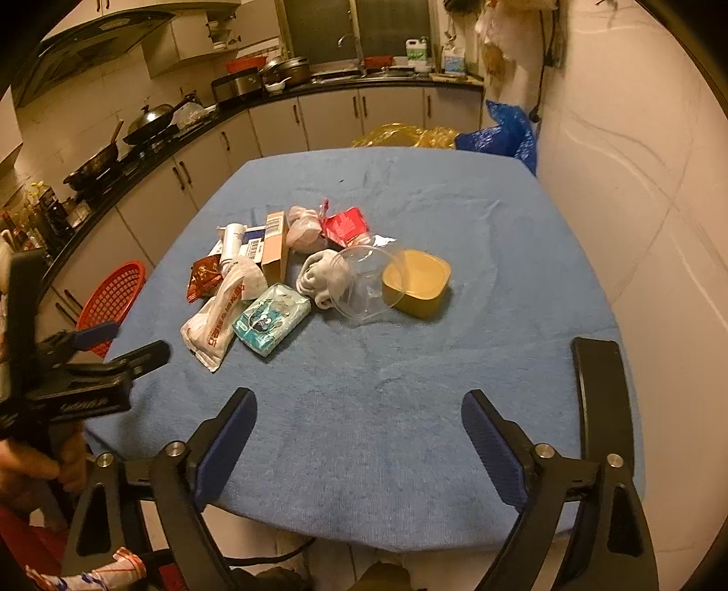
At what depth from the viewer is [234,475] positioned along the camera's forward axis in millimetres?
202

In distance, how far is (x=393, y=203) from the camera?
422mm

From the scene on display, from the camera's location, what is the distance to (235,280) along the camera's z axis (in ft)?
0.921

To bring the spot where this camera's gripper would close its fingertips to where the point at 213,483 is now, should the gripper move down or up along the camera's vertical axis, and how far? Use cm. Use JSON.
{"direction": "down", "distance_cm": 1.7}

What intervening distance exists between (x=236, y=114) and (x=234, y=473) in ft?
6.002

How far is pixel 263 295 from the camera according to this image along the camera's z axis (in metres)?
0.302

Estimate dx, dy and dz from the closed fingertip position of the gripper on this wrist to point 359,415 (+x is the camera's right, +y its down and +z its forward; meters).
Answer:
(0.001, 0.051, 0.103)

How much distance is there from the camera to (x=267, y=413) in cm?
23.8

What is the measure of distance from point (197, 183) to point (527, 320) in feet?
4.833

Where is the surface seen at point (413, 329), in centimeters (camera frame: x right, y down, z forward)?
(5.7, 1.6, 28.0)

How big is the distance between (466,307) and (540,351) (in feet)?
0.319

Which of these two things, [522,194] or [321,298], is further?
[522,194]

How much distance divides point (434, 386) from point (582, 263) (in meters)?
0.309

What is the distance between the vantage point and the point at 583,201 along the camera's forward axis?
435 mm

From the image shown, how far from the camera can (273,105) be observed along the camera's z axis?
1.329m

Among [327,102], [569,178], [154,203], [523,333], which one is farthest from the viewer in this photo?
[327,102]

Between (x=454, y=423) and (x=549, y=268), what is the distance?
254 mm

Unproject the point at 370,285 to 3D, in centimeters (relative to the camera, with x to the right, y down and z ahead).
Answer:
(1.5, -3.2, 31.2)

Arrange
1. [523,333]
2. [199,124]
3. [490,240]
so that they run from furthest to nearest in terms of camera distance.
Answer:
[199,124] > [490,240] > [523,333]

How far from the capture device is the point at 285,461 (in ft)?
0.690

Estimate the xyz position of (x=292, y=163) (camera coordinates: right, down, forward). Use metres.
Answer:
(-0.151, -0.350, 0.571)

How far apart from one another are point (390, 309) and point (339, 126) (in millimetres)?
1616

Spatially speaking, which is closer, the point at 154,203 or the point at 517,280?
the point at 517,280

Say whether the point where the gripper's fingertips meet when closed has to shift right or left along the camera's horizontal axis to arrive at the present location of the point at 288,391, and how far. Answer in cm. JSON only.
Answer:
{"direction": "left", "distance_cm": 6.6}

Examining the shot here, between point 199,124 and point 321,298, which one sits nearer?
point 321,298

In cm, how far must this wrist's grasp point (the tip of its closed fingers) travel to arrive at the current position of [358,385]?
12.3

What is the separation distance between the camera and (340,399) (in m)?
0.243
